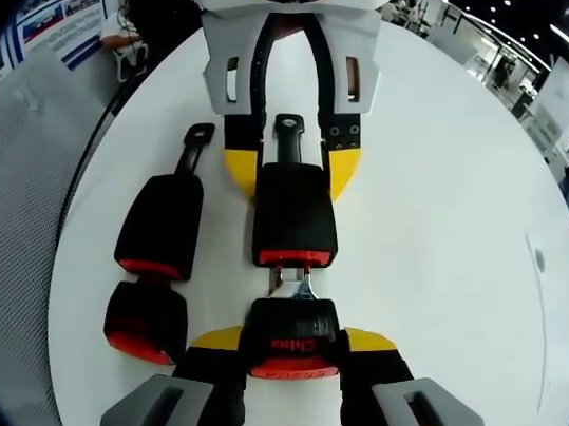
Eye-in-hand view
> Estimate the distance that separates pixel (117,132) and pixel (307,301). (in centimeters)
About 29.6 centimeters, straight-line.
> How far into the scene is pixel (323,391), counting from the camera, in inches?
Depth: 4.5 inches.
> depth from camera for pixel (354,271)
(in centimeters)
I'd estimate 15.7 centimeters.
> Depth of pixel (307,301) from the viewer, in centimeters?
The depth is 12.0 centimeters.
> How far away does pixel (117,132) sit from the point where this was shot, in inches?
8.6 inches from the camera.
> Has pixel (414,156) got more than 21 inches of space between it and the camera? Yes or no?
no
